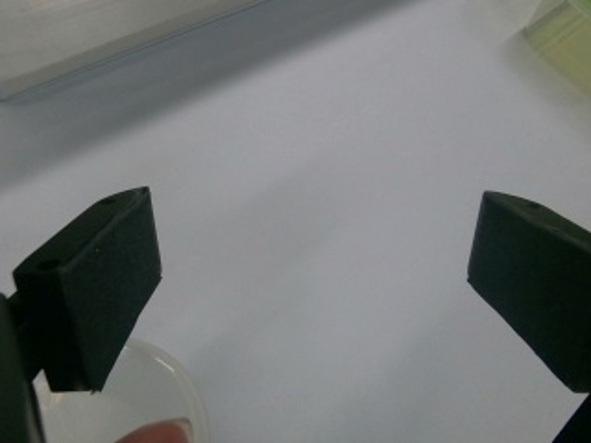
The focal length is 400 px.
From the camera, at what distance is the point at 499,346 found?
0.202 metres

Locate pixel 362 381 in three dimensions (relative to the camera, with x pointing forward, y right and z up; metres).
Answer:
(0.181, 0.030, -0.072)

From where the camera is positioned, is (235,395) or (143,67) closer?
(235,395)

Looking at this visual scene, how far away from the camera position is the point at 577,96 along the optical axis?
291 millimetres

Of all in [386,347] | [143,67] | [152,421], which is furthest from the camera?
[143,67]

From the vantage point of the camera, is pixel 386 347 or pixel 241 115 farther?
pixel 241 115

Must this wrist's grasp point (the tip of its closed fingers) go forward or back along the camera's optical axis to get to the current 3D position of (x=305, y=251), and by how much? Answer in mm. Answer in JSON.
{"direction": "forward", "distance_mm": 89}

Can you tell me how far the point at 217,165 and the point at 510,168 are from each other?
0.181 metres

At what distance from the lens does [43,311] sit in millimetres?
66

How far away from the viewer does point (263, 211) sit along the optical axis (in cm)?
20.6

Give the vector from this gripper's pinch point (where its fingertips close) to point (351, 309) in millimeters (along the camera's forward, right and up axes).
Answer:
(82, 19, -36)

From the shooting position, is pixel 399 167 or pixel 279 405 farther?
pixel 399 167

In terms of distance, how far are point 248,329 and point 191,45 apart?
172 millimetres

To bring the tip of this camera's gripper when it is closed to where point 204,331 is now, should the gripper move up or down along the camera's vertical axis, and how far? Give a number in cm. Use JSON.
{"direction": "down", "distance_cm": 4.2}

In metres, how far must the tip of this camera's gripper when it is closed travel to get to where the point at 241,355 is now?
0.087

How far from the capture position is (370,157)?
9.22 inches

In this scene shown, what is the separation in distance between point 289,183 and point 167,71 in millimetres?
98

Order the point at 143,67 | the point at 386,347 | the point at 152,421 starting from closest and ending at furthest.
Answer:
1. the point at 152,421
2. the point at 386,347
3. the point at 143,67

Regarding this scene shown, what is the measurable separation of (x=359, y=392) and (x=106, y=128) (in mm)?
181

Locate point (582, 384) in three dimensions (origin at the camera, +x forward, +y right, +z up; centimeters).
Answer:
(7.4, 5.3, -3.0)

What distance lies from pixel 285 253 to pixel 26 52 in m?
0.170

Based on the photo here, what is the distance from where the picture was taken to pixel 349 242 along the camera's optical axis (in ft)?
0.686

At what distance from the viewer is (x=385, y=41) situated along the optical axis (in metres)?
0.276

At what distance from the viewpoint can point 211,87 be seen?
231 mm

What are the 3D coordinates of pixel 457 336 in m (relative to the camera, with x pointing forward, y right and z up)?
(0.200, 0.080, -0.057)

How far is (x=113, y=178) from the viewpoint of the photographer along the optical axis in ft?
0.641

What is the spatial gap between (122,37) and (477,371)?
0.256 meters
